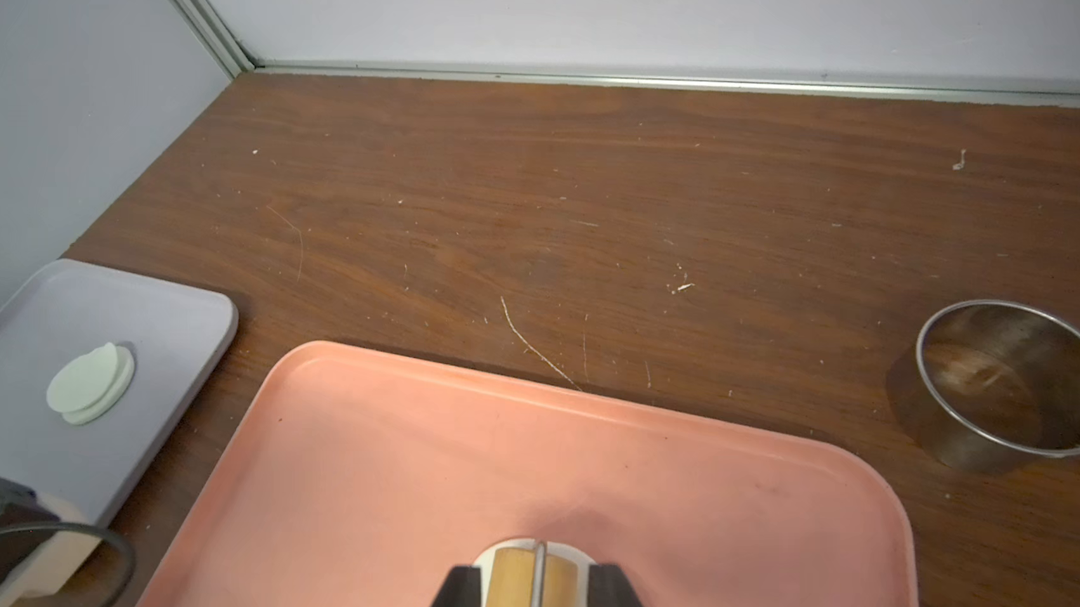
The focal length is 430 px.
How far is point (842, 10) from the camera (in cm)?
32.0
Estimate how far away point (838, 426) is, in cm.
23.6
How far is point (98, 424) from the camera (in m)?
0.355
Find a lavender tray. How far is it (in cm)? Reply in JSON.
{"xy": [176, 333], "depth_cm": 39.1}
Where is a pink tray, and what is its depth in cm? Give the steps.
Position in the image: (412, 489)
Edge pixels: (179, 533), (910, 533)
Size in pixels = 910 - 179 = 731 px
Real size ≈ 41.7 cm
Depth = focal length * real size / size in pixels = 430 * 41.7 / 731 = 24.5 cm
